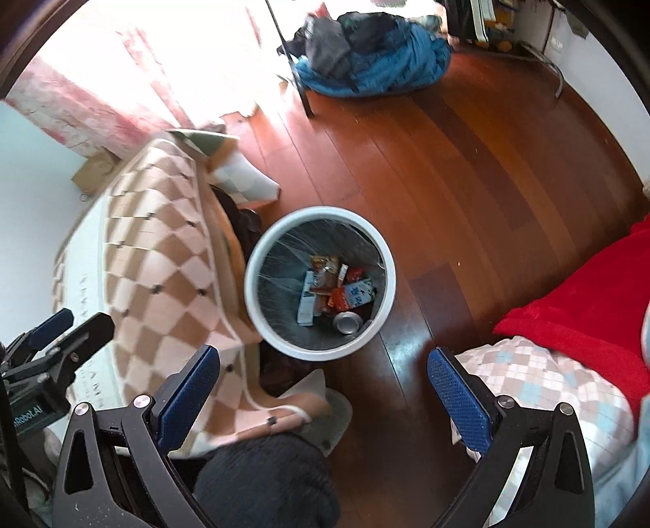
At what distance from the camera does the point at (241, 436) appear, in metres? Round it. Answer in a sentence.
From where the picture was taken, the point at (241, 436) is about 0.25 metres away.
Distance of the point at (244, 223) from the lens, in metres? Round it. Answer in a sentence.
The camera is separated from the point at (244, 223) by 0.72 metres.
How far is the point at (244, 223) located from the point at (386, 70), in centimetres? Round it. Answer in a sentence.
The point at (244, 223) and the point at (386, 70) sit about 73 centimetres from each other.
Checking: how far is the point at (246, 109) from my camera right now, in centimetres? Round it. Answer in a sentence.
Seen from the camera, the point at (246, 109) lies at a depth of 91 centimetres.
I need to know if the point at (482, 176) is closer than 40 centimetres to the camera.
no
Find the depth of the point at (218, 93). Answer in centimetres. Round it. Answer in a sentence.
The camera sees the point at (218, 93) at a depth of 80 centimetres.
